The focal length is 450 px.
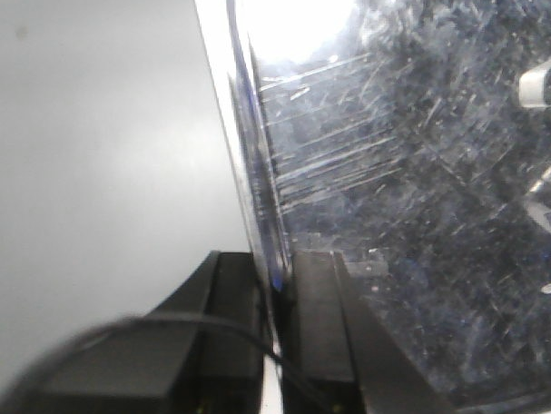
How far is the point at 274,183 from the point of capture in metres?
0.181

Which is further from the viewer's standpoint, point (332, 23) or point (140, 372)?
point (332, 23)

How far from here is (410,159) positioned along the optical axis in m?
0.176

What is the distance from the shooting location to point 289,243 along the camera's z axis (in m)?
0.184

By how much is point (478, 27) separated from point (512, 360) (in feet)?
0.455

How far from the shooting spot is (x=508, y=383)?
200 mm

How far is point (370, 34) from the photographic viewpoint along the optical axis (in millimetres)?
167

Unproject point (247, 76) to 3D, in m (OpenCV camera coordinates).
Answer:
(-0.011, -0.051, 0.172)

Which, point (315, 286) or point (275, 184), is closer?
point (315, 286)

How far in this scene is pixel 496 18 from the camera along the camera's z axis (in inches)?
6.68

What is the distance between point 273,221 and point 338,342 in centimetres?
9.8

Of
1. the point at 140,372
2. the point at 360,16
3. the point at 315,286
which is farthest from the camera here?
the point at 360,16

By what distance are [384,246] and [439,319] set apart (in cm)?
3.9

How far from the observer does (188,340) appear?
72mm

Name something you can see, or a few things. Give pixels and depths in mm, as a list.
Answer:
- scratched silver tray [403, 216]: 180 mm

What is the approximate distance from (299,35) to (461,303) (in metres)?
0.126

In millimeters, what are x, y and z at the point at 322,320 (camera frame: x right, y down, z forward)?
(9, 22, 88)

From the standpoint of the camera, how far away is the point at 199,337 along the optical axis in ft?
0.253
